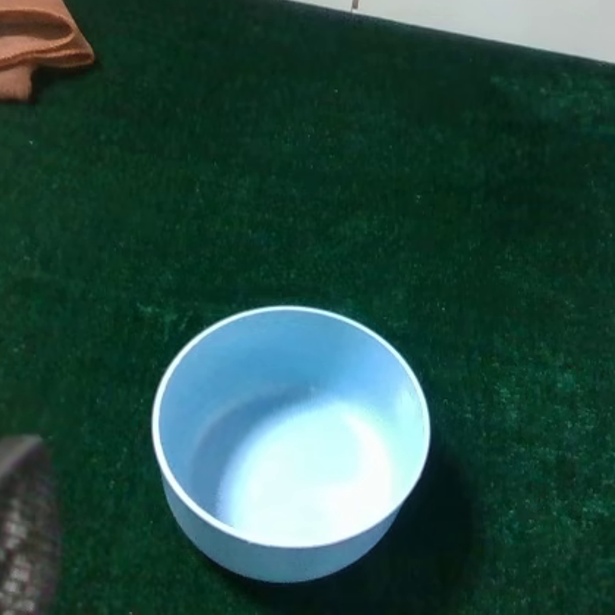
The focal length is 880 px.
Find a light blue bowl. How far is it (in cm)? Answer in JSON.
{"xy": [292, 439], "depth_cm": 42.2}
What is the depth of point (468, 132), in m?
0.603
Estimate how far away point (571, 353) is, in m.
0.485
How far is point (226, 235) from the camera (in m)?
0.507
